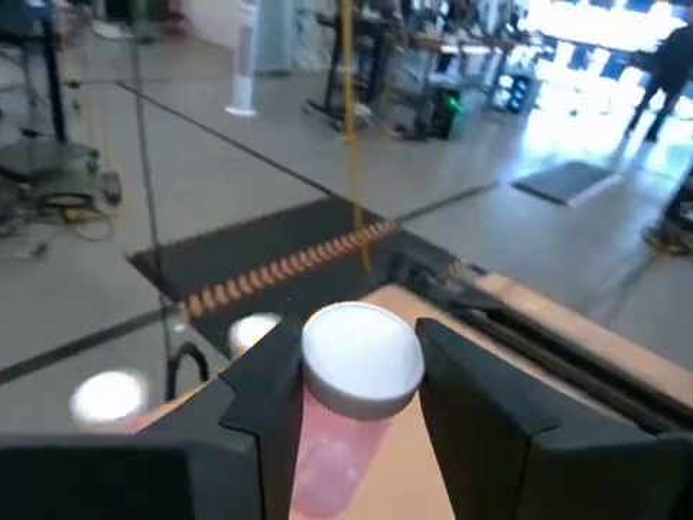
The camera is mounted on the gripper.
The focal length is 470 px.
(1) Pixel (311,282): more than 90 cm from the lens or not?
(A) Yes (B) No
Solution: A
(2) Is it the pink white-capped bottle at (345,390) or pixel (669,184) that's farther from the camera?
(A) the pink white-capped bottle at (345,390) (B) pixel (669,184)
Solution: B
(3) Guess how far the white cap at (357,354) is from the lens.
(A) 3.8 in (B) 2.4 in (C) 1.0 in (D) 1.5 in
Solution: A
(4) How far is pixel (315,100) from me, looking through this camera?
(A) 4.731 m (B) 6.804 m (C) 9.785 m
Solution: A
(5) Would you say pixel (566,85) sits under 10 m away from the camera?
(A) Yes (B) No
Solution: A
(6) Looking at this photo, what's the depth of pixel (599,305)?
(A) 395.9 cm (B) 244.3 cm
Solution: B
